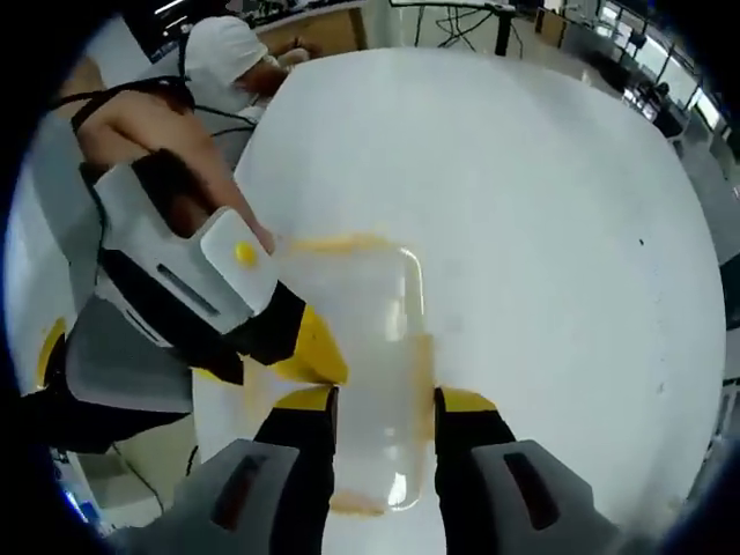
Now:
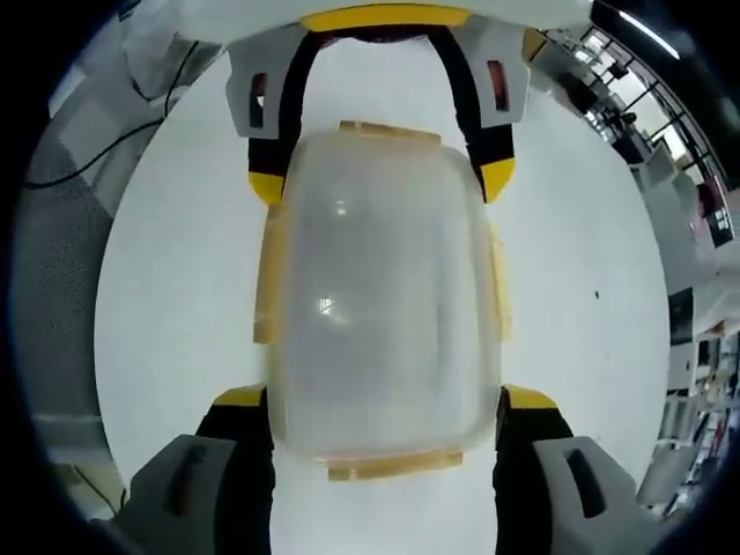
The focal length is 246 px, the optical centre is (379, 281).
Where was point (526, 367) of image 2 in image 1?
[588, 296]
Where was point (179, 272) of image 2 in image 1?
[304, 229]
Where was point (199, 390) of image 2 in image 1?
hidden
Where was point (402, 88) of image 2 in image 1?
[455, 91]
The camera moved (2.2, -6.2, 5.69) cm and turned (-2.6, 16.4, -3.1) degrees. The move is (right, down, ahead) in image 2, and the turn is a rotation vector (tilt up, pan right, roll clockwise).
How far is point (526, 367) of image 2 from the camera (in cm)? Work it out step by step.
Same point in image 1: (588, 296)
Lens distortion: too large to triangulate
Depth by eye ≈ 18.3 cm
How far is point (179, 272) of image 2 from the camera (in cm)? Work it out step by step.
Same point in image 1: (304, 229)
Lens distortion: too large to triangulate
Depth by eye ≈ 14.8 cm
